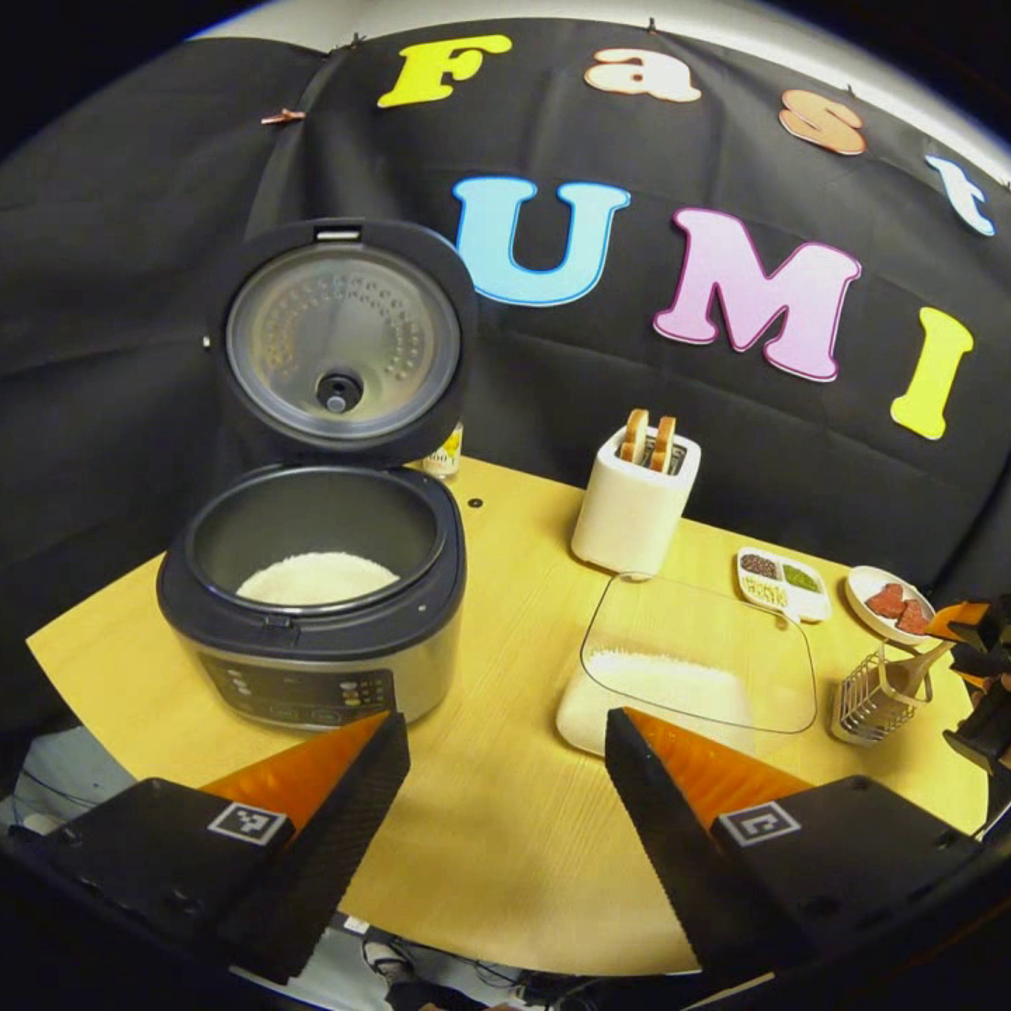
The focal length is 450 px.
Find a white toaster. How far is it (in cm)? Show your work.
Position in the image: (635, 494)
Opposite edges: (588, 482), (682, 516)
Apparent size = √((682 − 588)² + (516 − 482)²) = 100 px
Physical size ≈ 12.3 cm
Distance = focal length × physical size / apparent size = 450 × 12.3 / 100 = 55.4 cm
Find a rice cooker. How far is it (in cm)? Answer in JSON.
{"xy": [315, 605], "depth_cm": 24.2}
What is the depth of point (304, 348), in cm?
33.4
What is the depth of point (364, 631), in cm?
24.3
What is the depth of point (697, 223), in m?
0.571
